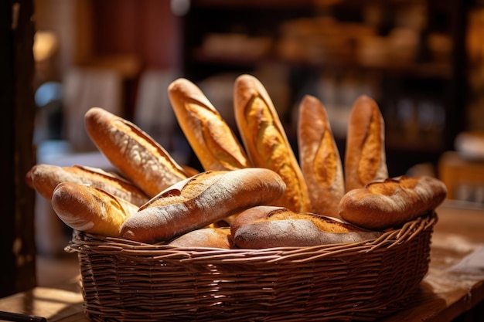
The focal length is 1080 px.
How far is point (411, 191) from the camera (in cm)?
179.5
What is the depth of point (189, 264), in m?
1.572
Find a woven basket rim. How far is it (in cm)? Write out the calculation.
Location: (253, 254)
Opposite edges: (68, 251), (436, 220)
Apparent span = √((436 - 68)² + (251 - 220)²) = 369 px
True span ≈ 55.2 cm
Distance = focal length × true span / apparent span = 1080 × 55.2 / 369 = 161.6 cm
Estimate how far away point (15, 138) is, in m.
2.170
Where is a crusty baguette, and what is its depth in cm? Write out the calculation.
Location: (202, 203)
Opposite edges: (121, 231), (279, 177)
Apparent span = √((279 - 121)² + (231 - 177)²) = 167 px
True span ≈ 25.8 cm
Distance = focal length × true span / apparent span = 1080 × 25.8 / 167 = 166.9 cm
